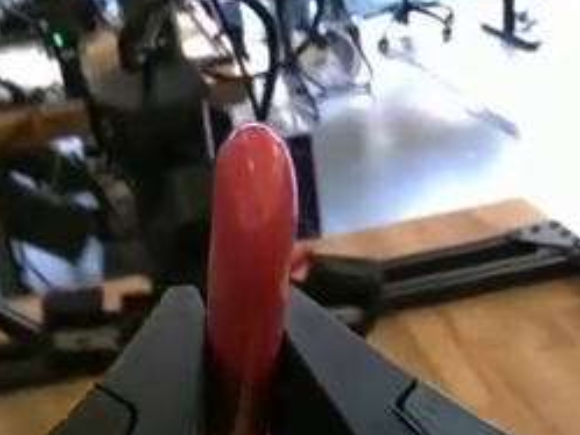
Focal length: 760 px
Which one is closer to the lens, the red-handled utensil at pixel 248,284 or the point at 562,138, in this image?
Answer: The red-handled utensil at pixel 248,284.
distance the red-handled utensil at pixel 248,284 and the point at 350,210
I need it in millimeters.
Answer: Approx. 2875 mm.
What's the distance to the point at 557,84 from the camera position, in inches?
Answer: Approx. 150.7 in.
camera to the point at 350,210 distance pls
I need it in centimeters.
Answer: Approx. 295.0 cm.
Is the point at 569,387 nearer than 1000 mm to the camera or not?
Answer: Yes.
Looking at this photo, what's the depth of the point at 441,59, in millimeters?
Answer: Approx. 4486 mm.
